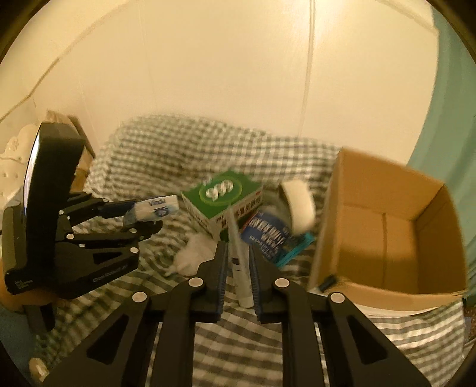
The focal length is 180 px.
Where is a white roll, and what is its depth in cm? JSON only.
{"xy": [299, 205], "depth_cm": 21.0}
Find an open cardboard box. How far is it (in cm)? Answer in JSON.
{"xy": [387, 232], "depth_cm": 21.2}
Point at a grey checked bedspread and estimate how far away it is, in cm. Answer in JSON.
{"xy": [238, 342], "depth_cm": 13.5}
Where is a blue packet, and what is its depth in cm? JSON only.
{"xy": [271, 235], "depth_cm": 21.5}
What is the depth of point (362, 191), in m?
0.22
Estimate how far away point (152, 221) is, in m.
0.18
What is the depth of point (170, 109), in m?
0.41
